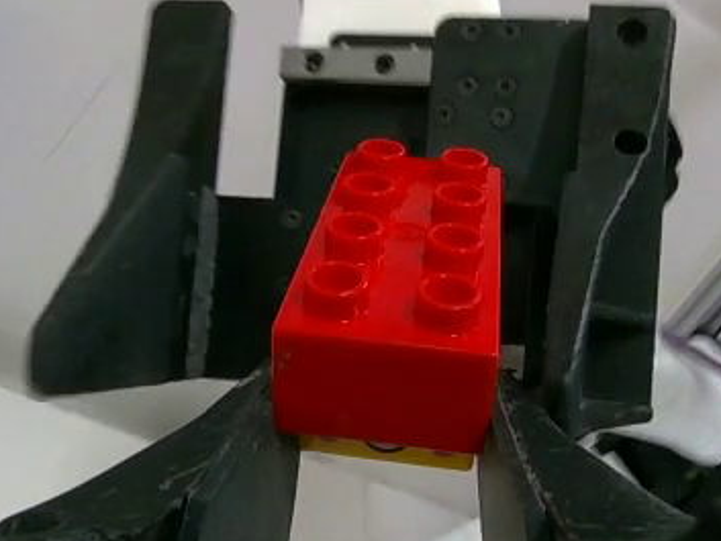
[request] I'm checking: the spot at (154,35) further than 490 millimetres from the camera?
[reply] no
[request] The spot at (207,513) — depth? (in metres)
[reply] 0.087 metres
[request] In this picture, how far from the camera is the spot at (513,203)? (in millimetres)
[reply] 204 millimetres
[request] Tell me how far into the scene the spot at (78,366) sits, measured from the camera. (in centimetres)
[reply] 15.5 centimetres
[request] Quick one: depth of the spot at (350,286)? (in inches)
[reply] 4.8 inches
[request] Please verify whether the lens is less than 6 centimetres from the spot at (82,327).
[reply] no
